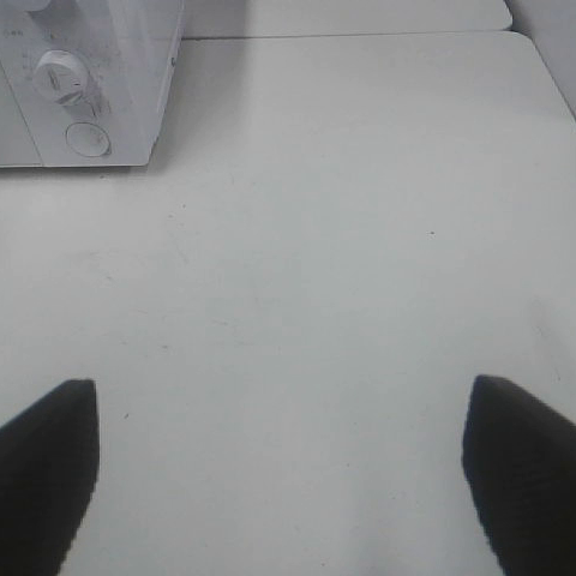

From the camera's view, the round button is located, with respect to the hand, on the left.
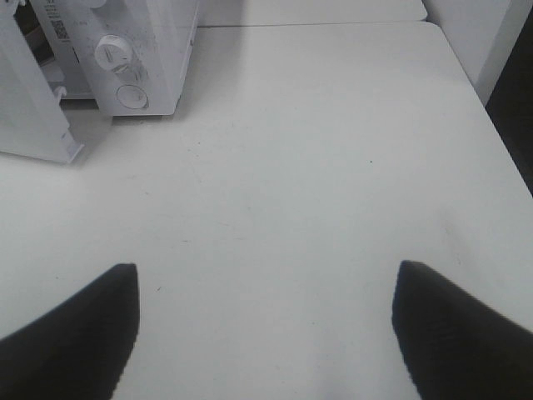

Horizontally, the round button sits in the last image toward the left.
